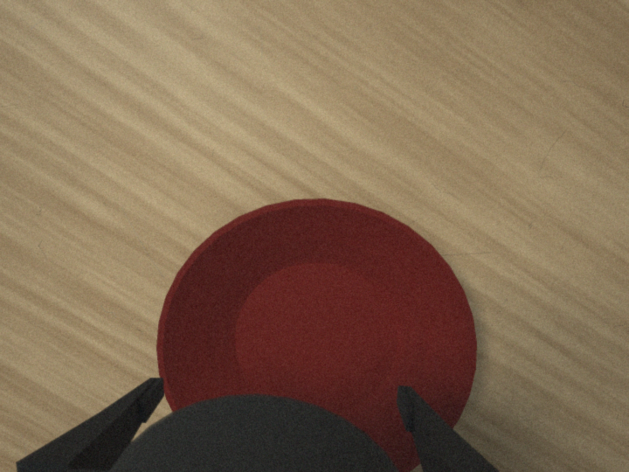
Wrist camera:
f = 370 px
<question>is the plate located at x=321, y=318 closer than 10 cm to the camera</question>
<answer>No</answer>
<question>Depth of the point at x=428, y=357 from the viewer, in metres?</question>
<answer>It's 0.185 m away.</answer>
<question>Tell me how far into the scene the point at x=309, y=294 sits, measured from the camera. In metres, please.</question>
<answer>About 0.189 m from the camera.</answer>
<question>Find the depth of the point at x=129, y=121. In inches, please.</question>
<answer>That's 7.1 in.</answer>
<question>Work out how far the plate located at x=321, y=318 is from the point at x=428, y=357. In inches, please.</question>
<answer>It's about 2.2 in.</answer>
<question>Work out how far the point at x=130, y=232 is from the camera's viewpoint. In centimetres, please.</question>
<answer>19.0 cm.</answer>
